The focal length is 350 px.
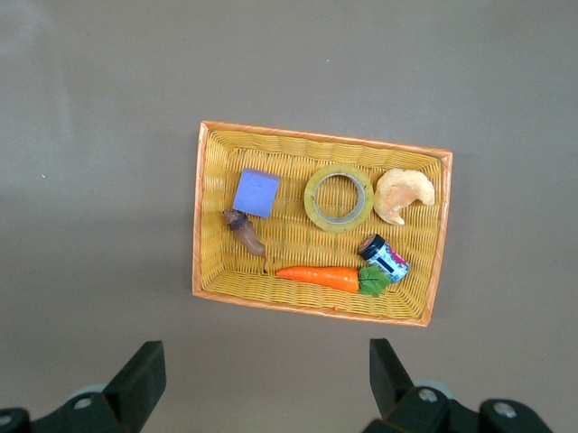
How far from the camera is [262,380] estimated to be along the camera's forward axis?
0.619 m

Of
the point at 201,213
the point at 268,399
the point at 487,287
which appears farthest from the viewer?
the point at 268,399

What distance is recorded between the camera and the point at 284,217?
57.5cm

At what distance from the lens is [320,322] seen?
599 mm

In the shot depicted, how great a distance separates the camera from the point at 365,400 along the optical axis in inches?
24.18

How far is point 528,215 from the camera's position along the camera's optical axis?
1.833 feet

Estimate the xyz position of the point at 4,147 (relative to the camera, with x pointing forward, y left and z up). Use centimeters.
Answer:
(58.9, 48.7, 12.0)

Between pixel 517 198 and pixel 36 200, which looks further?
pixel 36 200

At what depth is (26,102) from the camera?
22.69 inches

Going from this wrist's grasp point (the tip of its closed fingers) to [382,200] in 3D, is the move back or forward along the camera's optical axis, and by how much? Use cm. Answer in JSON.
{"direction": "forward", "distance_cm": 36.6}

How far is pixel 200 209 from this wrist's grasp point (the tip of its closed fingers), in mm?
391

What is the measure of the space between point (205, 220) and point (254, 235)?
0.080 metres

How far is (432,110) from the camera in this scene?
545 millimetres

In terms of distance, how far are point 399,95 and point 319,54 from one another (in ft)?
0.462

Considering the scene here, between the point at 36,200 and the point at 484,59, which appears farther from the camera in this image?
the point at 36,200

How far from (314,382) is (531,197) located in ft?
1.565

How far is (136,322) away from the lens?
0.619 metres

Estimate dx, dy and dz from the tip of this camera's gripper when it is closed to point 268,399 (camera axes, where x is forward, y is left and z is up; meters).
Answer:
(0.460, 0.030, -0.266)

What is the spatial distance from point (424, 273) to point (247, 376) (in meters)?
0.355

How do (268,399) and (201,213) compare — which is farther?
(268,399)

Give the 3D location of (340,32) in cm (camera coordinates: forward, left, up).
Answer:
(53.7, -7.5, 28.7)

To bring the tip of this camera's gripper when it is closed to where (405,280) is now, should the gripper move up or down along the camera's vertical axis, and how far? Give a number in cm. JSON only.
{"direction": "down", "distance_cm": 4.2}

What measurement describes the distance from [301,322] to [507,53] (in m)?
0.537

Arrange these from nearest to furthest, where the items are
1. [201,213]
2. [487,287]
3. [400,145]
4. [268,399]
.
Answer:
[400,145] < [201,213] < [487,287] < [268,399]

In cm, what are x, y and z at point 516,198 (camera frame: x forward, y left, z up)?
(55.6, -36.1, 3.1)

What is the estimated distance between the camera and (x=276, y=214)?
575mm

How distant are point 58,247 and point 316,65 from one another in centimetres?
53.8
